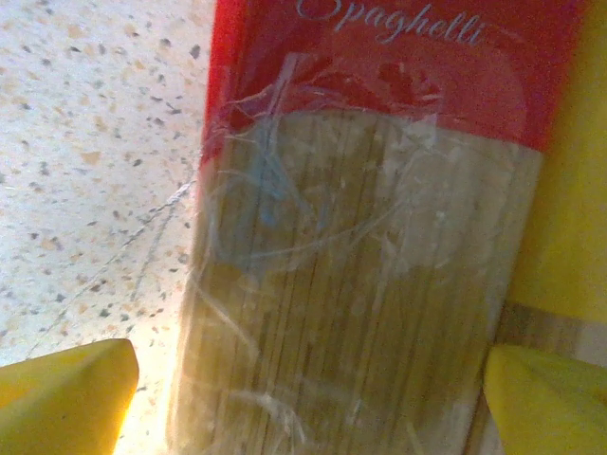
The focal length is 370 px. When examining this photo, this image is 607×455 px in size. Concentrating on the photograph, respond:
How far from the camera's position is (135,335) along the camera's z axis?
114 mm

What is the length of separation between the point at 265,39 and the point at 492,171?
0.187ft

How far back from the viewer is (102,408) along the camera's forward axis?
0.263ft

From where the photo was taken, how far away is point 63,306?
11.3 centimetres

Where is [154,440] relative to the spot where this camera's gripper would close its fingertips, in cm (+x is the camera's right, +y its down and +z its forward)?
(-5.0, 3.5, 2.6)

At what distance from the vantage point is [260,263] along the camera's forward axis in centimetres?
8.4

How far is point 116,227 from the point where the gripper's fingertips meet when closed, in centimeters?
6.9

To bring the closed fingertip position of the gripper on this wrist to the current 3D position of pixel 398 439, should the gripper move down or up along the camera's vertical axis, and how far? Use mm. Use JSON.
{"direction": "down", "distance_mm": 17}

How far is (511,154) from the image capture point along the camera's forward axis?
8.0 centimetres

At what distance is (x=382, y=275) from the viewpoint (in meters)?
0.082

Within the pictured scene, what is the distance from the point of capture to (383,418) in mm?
87

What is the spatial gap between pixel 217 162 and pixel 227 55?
2.4cm

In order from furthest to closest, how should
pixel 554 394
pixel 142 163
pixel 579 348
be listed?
pixel 142 163
pixel 579 348
pixel 554 394

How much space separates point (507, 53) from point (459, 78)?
0.036 ft

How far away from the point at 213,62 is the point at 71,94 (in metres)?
0.049

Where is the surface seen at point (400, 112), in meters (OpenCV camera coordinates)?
(0.020, -0.024, 0.078)

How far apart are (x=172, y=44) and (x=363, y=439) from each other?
116mm

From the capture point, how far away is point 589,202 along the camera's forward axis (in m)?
0.083

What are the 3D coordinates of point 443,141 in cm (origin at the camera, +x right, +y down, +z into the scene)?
(3.0, -1.8, 7.8)

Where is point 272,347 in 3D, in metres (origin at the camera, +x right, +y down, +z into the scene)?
(-0.007, 0.028, 0.085)

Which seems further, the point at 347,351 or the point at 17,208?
the point at 17,208

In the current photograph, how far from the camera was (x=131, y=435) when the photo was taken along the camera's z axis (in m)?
0.118

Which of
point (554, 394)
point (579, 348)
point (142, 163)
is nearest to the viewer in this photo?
point (554, 394)

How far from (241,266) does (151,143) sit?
5.0 centimetres

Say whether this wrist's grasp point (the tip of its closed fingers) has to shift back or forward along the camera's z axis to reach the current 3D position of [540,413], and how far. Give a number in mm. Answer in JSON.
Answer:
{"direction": "back", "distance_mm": 21}

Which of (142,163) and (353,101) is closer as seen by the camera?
(353,101)

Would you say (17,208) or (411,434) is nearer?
(411,434)
